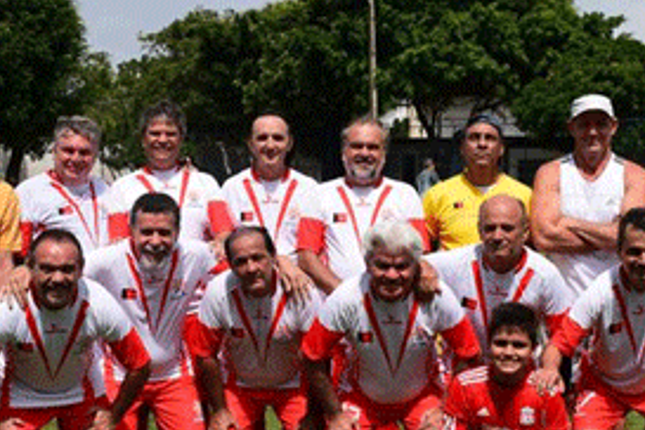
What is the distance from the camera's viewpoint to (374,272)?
199 inches

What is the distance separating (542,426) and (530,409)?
10cm

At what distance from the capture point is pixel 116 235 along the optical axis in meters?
6.13

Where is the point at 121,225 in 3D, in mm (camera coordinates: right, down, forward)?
(-1248, 67, 6115)

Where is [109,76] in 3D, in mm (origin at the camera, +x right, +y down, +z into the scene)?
(-13104, -8478, 61169)

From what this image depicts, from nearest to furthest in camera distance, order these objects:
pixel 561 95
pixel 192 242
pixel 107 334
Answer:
pixel 107 334
pixel 192 242
pixel 561 95

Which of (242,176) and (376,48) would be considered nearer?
(242,176)

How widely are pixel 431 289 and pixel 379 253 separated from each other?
15.5 inches

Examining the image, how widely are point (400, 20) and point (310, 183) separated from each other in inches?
1470

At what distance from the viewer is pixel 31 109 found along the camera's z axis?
44.4 meters

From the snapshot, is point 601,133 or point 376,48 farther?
point 376,48

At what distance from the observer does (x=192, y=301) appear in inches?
227

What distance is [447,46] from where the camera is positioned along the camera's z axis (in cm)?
4141

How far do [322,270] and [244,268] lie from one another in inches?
31.8

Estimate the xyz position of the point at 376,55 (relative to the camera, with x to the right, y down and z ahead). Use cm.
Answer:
(231, -680, 4308)

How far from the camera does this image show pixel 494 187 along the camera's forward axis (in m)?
6.11

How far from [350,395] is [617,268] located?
62.9 inches

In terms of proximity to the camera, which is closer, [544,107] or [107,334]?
[107,334]

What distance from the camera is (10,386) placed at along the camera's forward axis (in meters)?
5.08

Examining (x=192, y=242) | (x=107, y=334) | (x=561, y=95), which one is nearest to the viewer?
(x=107, y=334)

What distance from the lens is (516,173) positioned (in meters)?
49.8

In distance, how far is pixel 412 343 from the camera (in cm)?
530

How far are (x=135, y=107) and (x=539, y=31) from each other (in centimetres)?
2973
